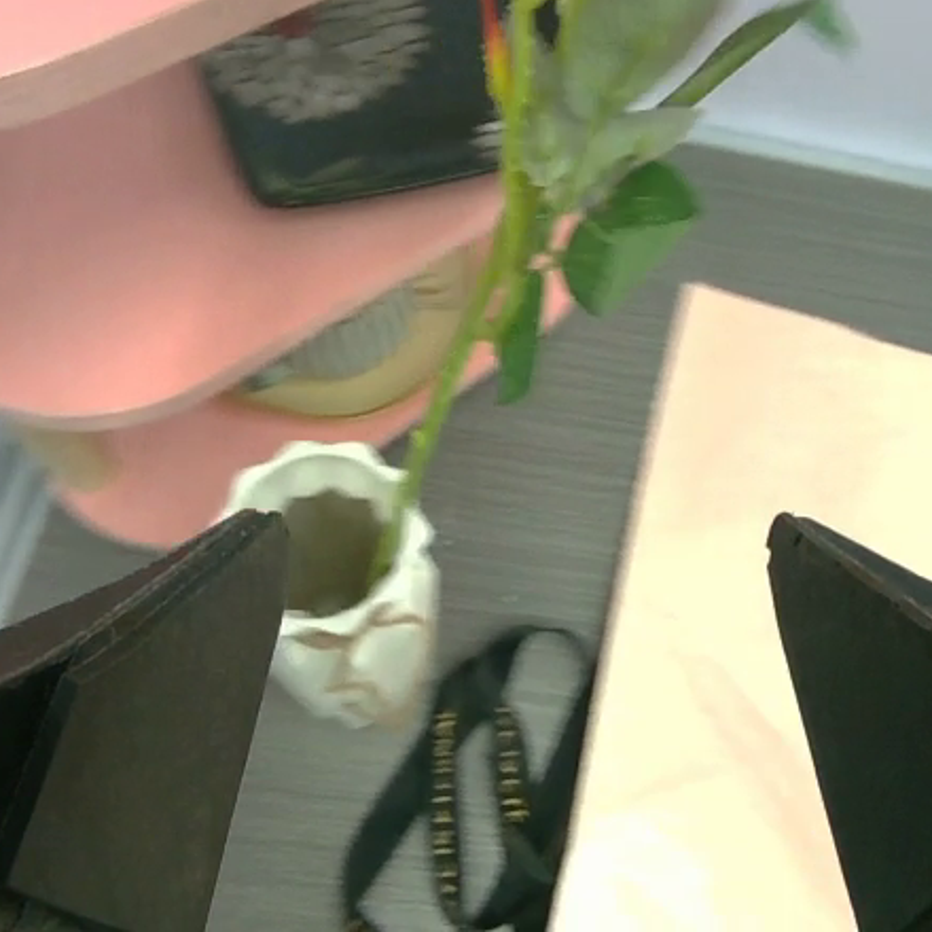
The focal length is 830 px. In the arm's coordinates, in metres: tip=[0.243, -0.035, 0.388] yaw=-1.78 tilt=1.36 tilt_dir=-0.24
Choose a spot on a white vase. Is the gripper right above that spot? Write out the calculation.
White vase: at (354, 666)
Going straight down, the gripper lands at: (436, 754)
Error right in the image ~ -0.039 m
Error up in the image ~ 0.010 m
Image right, in the arm's axes = (cos(yaw), sin(yaw)) = (cos(-1.78), sin(-1.78)) = (-0.208, -0.978)
Image up, in the arm's axes = (-sin(yaw), cos(yaw)) = (0.978, -0.208)
Move = error right * image right + error up * image up = -0.039 * (-0.208, -0.978) + 0.010 * (0.978, -0.208) = (0.018, 0.036) m
New position = tip + move = (0.243, -0.035) + (0.018, 0.036) = (0.261, 0.001) m
Distance to move = sqrt(0.018**2 + 0.036**2) = 0.040 m
Lined up (within 0.02 m)? 0.040 >= 0.02, so no
